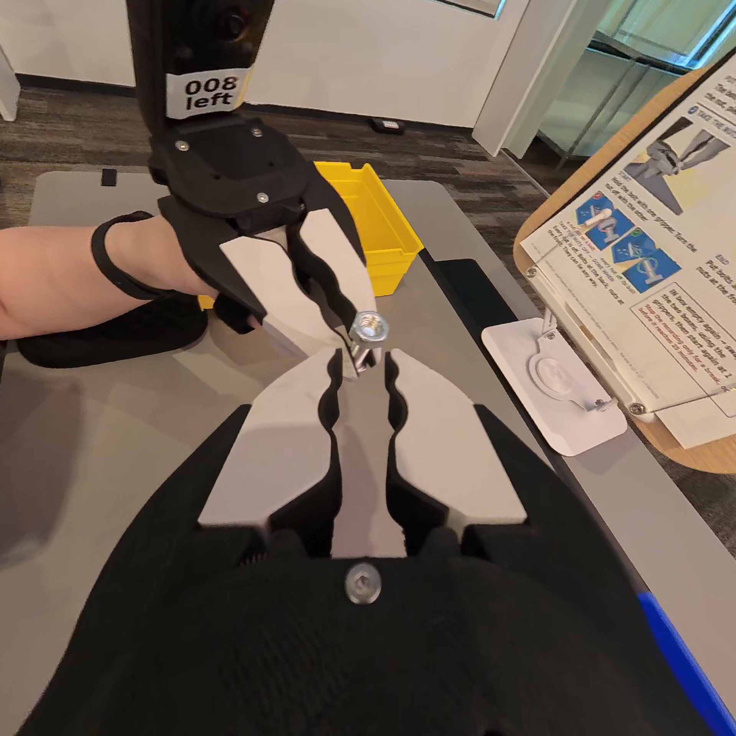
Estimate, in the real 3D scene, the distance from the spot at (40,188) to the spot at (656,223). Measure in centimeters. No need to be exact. ~80 centimeters
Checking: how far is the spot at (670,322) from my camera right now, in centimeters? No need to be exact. ~30 centimeters
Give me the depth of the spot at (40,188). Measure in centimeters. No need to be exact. ~46 centimeters
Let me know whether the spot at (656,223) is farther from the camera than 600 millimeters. no
